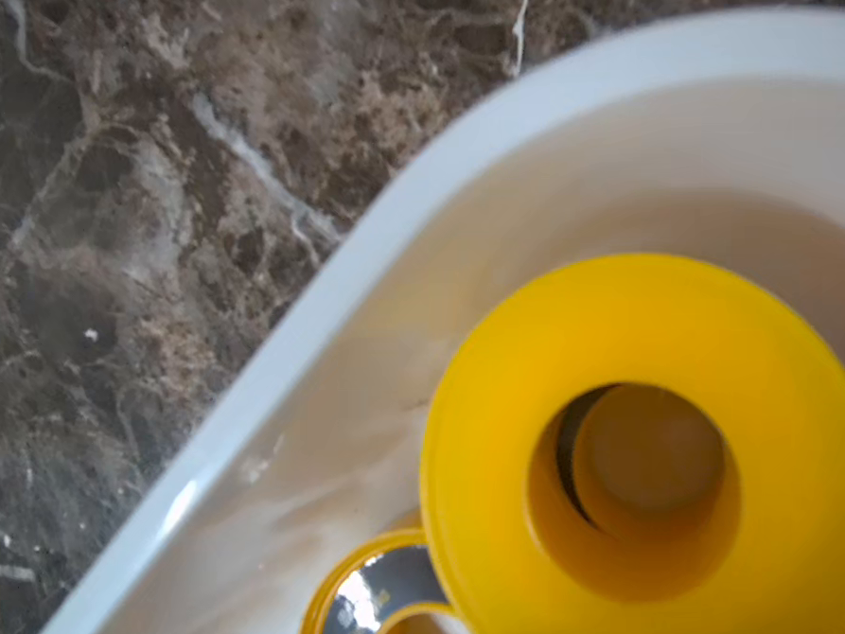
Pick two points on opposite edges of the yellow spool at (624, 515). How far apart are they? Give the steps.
True span ≈ 5.6 cm
Opposite edges: (471, 629), (835, 358)
Span in pixels = √((835 - 471)² + (629 - 358)²) = 454 px
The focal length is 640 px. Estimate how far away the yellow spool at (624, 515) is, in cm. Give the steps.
Depth = focal length · true span / span in pixels = 640 · 5.6 / 454 = 7.9 cm
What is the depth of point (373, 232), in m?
0.068
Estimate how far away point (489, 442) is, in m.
0.085
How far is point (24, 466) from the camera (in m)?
0.163
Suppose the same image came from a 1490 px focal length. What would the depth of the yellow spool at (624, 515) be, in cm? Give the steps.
Depth = focal length · true span / span in pixels = 1490 · 5.6 / 454 = 18.4 cm
